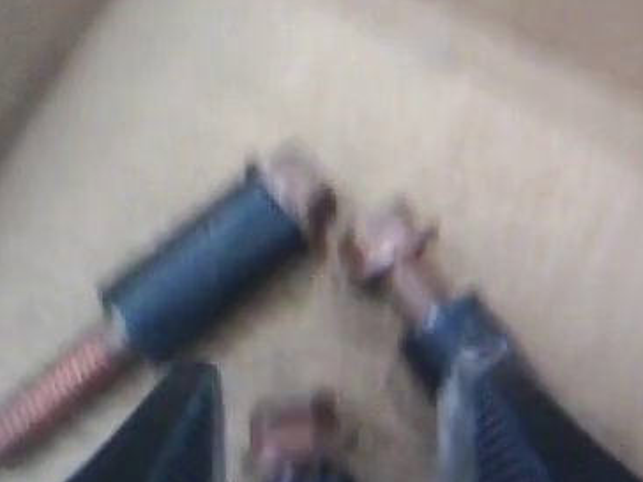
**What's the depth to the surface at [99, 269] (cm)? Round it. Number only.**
16

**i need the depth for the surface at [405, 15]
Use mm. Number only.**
180

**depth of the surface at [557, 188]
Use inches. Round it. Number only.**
7

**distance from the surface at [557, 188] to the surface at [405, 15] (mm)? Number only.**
48

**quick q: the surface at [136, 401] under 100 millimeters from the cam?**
Nope.

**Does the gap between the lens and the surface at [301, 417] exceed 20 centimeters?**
Nope.

